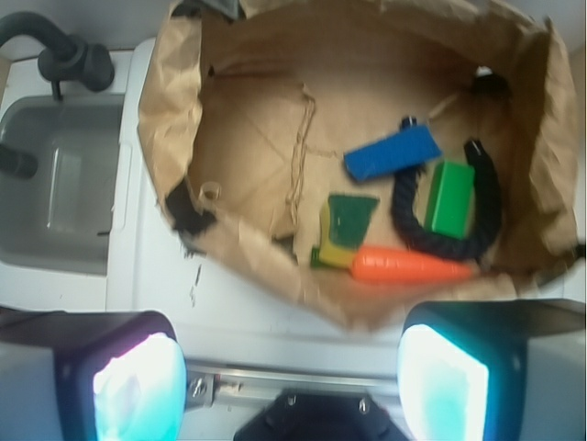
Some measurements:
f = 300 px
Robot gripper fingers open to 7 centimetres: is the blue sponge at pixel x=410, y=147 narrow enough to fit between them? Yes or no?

Yes

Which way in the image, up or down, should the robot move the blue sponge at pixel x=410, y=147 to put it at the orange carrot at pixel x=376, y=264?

Down

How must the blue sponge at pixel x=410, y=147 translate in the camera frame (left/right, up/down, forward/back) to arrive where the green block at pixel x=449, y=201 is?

3.7 centimetres right / 4.2 centimetres down / 1.0 centimetres forward

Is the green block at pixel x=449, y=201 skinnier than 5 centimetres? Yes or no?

Yes

